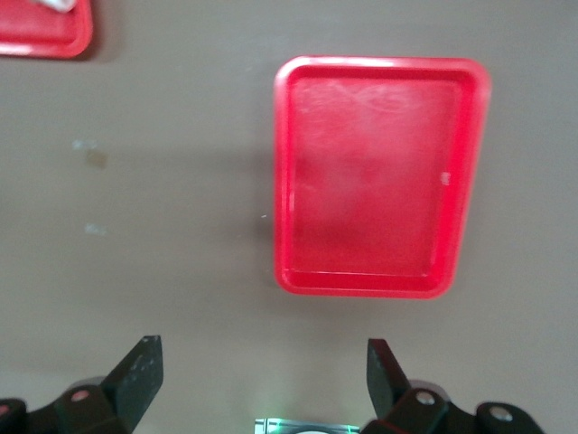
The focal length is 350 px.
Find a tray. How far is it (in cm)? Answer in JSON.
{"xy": [377, 136], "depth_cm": 47.8}
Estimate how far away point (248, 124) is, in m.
0.48
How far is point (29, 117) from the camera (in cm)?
49.4
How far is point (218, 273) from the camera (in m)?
0.56
